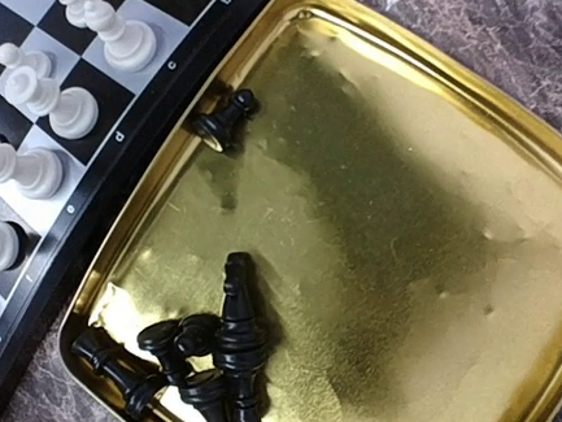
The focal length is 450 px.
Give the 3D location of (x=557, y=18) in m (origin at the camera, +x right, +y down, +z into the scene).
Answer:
(0.120, -0.085, 0.157)

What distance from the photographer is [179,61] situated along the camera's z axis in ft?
0.491

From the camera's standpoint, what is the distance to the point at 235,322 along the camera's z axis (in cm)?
14.4

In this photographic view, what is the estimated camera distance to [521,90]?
0.156 metres

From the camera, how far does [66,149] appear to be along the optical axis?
151mm

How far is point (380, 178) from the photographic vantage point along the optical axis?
156mm

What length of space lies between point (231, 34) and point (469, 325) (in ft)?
0.444

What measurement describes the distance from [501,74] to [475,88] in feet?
0.066

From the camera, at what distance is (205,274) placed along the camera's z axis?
15.9cm

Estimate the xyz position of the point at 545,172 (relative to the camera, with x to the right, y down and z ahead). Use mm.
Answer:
(102, -16, 151)

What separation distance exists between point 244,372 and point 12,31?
0.553ft

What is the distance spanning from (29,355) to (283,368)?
0.106m

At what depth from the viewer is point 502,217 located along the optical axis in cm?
15.1

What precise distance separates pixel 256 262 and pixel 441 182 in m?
0.073

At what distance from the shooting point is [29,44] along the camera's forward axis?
0.156 meters

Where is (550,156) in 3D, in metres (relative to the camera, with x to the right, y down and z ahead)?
(0.104, -0.022, 0.149)

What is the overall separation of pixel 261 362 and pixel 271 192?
6.0 centimetres

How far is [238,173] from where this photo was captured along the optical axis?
16.1 cm
